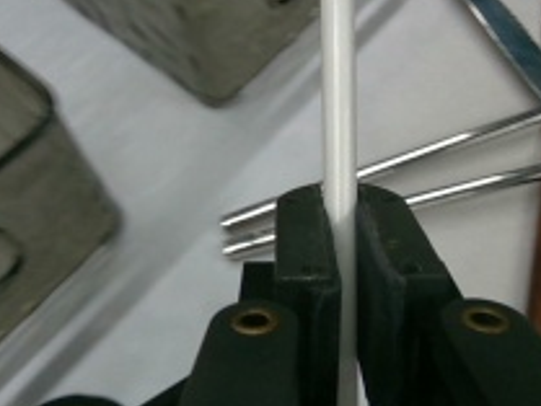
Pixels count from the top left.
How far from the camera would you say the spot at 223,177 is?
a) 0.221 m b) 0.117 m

a) 0.221 m

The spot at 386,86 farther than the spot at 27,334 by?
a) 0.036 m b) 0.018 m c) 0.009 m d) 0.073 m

a) 0.036 m

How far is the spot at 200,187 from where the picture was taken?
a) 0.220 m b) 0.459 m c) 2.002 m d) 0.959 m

a) 0.220 m

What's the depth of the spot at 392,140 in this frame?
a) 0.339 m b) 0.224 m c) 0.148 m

b) 0.224 m

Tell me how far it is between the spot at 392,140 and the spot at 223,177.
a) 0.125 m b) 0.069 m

b) 0.069 m

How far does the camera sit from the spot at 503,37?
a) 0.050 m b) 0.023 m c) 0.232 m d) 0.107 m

c) 0.232 m

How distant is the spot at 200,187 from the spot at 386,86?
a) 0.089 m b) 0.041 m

a) 0.089 m

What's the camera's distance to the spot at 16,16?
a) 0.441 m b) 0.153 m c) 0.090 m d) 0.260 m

d) 0.260 m

